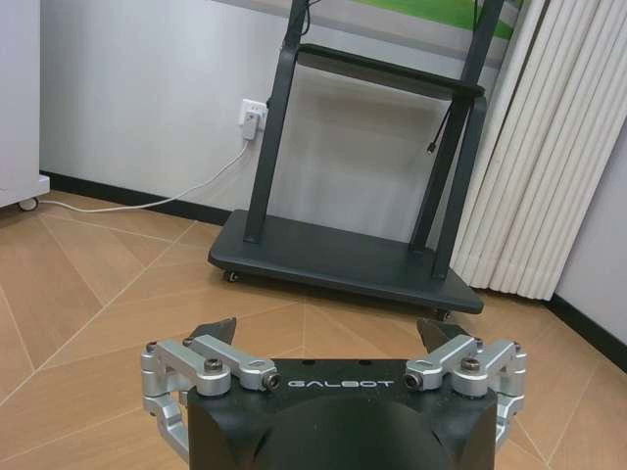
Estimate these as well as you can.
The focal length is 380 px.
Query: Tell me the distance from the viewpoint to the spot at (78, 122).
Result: Approximately 49.3 in
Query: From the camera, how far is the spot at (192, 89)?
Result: Approximately 47.8 in
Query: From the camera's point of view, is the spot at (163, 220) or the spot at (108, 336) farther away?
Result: The spot at (163, 220)
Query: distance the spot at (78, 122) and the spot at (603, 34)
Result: Approximately 61.7 in
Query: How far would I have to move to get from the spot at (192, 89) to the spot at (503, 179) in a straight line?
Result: Approximately 39.2 in
